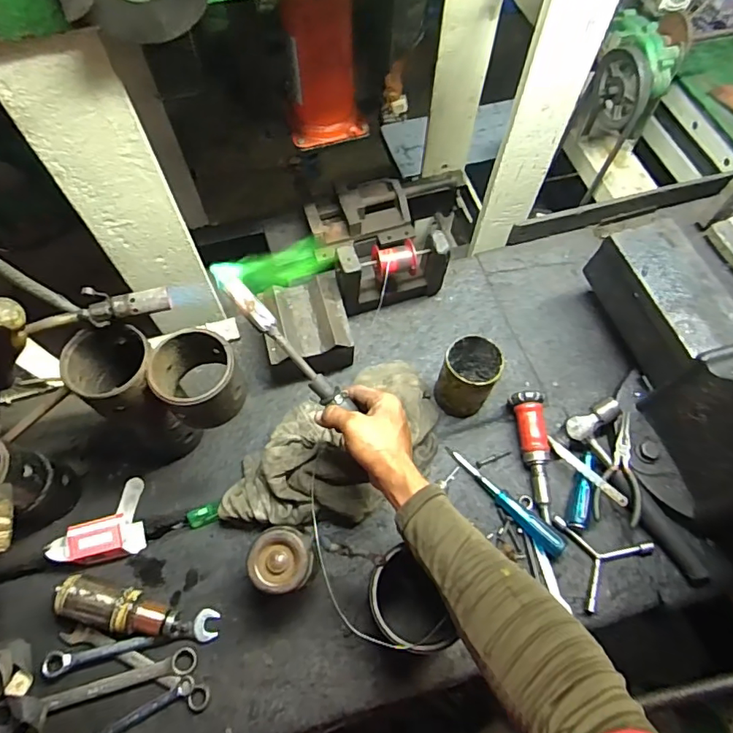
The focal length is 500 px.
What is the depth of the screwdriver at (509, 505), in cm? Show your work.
Opposite edges: (448, 448), (557, 558)
Physical span across the line of sight ~ 21.0 cm
Span in pixels = sqrt((557 - 448)**2 + (558 - 448)**2) = 155 px
Distance from the camera = focal length * physical span / span in pixels = 500 * 21.0 / 155 = 67.7 cm
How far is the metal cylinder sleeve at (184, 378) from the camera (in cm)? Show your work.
Opposite edges: (196, 328), (196, 429)
Physical span across the line of sight ~ 11.1 cm
Span in pixels = 429 - 328 = 101 px
Distance from the camera = focal length * physical span / span in pixels = 500 * 11.1 / 101 = 55.0 cm
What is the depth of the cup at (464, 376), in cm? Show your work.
Opposite edges: (484, 337), (452, 416)
Physical span across the line of sight ~ 11.9 cm
Span in pixels = sqrt((484 - 452)**2 + (416 - 337)**2) = 85 px
Distance from the camera = focal length * physical span / span in pixels = 500 * 11.9 / 85 = 70.0 cm
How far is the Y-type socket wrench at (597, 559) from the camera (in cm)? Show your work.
Opposite edges: (552, 520), (654, 550)
Physical span across the line of sight ~ 13.7 cm
Span in pixels = sqrt((654 - 552)**2 + (550 - 520)**2) = 106 px
Distance from the camera = focal length * physical span / span in pixels = 500 * 13.7 / 106 = 64.6 cm
